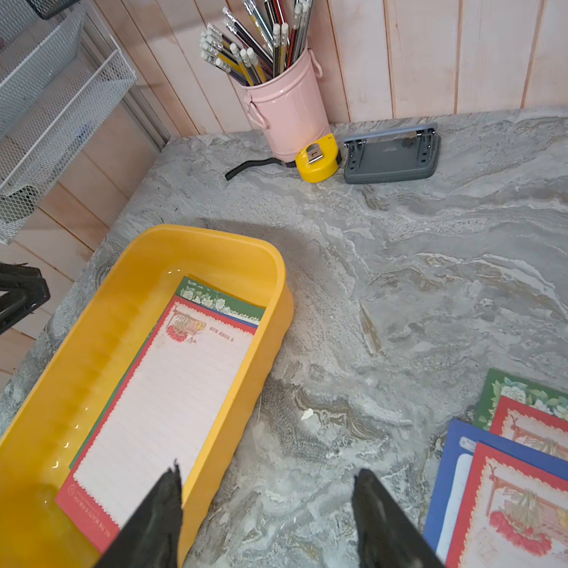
* **the tray at [37, 553] depth along approach from the jaw tips (metres):** 0.12
* **claw alignment to the tray at [37, 553] (metres; use signs: + is right and up):** -0.22, -0.25
